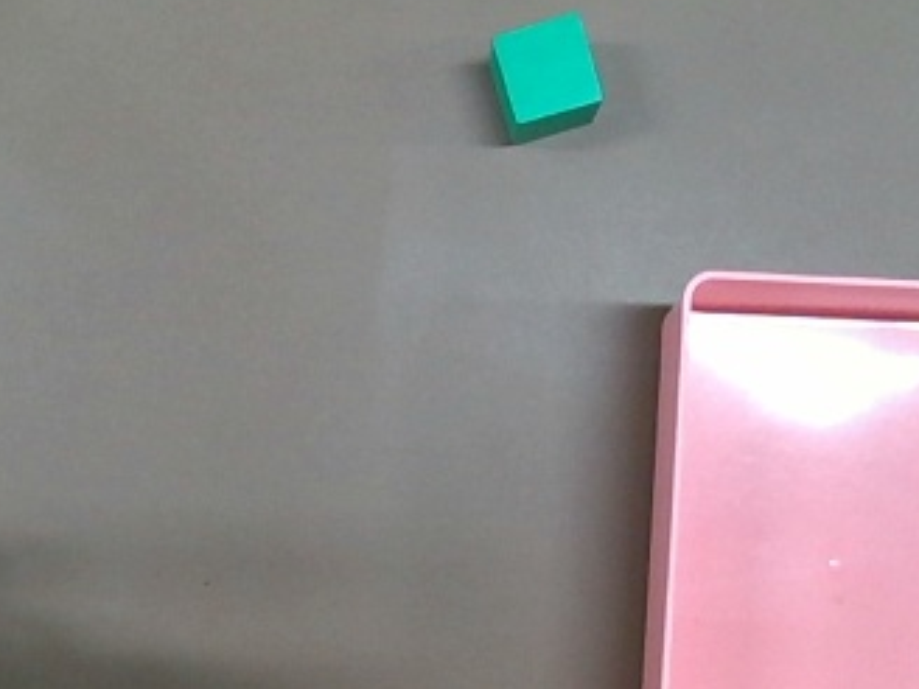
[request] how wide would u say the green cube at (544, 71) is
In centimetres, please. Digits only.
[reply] 5.3
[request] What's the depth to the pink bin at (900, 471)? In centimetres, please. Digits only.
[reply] 64.5
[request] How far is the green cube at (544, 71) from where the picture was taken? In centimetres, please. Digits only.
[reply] 57.6
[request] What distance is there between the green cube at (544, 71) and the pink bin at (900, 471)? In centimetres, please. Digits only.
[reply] 31.2
